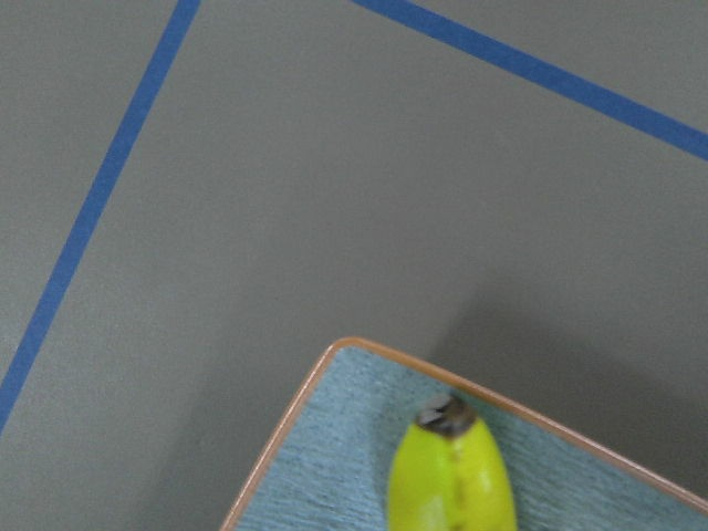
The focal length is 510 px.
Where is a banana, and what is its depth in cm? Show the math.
Location: (448, 481)
Edges: (393, 462), (502, 462)
Apparent span = 502 - 393 = 109 px
Real span ~ 3.4 cm
Depth = focal length * real span / apparent span = 510 * 3.4 / 109 = 15.9 cm
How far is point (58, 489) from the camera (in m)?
0.248
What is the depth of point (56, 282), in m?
0.247
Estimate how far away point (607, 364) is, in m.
0.221
